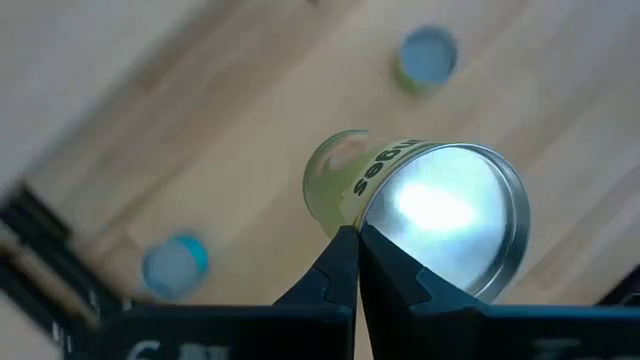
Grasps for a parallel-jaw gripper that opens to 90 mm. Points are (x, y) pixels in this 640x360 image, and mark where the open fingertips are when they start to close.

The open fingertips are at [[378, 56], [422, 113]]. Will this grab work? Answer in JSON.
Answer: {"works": false, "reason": "slips"}

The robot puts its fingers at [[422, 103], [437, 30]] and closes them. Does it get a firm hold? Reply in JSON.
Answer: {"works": true}

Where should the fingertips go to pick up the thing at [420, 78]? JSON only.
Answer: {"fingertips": [[395, 38], [445, 91]]}

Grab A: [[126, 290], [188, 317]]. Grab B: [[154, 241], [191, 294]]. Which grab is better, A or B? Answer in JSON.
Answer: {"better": "B", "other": "misses"}

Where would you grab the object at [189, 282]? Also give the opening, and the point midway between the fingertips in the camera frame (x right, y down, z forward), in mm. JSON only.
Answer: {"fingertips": [[159, 234], [199, 292]], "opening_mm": 81, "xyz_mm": [-167, 93, 374]}

